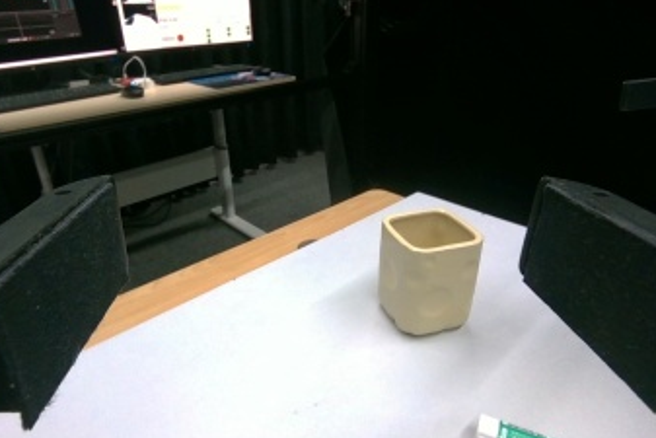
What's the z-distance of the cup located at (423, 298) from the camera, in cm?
41.4 centimetres

